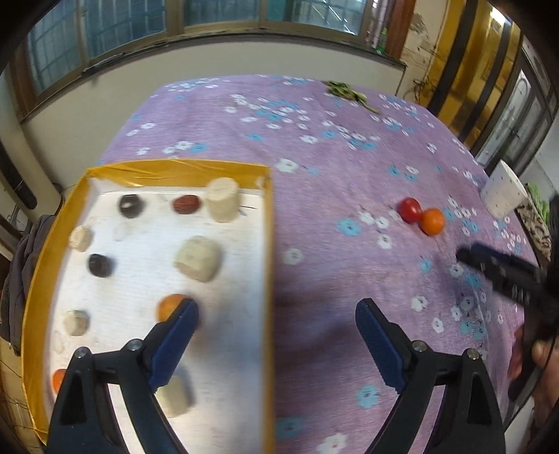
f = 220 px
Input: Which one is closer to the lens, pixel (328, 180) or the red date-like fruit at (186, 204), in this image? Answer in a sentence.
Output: Checking pixel (328, 180) against the red date-like fruit at (186, 204), the one with less depth is the red date-like fruit at (186, 204).
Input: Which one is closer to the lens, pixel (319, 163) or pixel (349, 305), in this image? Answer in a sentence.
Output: Checking pixel (319, 163) against pixel (349, 305), the one with less depth is pixel (349, 305).
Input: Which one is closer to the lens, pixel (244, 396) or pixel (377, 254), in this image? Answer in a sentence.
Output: Checking pixel (244, 396) against pixel (377, 254), the one with less depth is pixel (244, 396).
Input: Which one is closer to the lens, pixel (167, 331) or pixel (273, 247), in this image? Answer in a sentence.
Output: Checking pixel (167, 331) against pixel (273, 247), the one with less depth is pixel (167, 331).
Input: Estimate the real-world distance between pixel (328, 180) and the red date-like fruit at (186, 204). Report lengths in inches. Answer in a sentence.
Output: A string stretched from pixel (328, 180) to the red date-like fruit at (186, 204) would measure 6.5 in.
